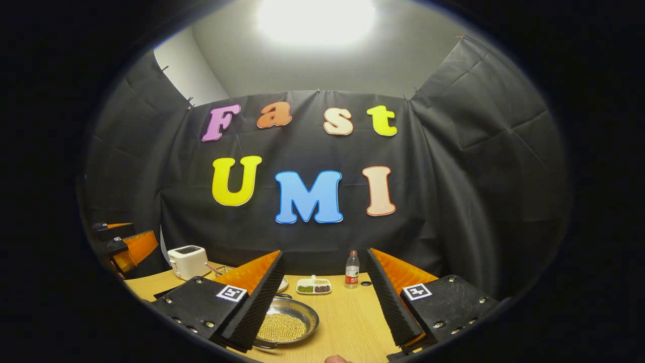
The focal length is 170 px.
which is nearer, the spot at pixel (229,238) or the bottle at (351,269) The bottle at (351,269).
which is nearer, the spot at pixel (254,117) or the spot at pixel (377,216) The spot at pixel (377,216).
which is nearer, the spot at pixel (251,73) or the spot at pixel (369,201) The spot at pixel (369,201).
which is nearer, the spot at pixel (229,92) or the spot at pixel (425,226) The spot at pixel (425,226).
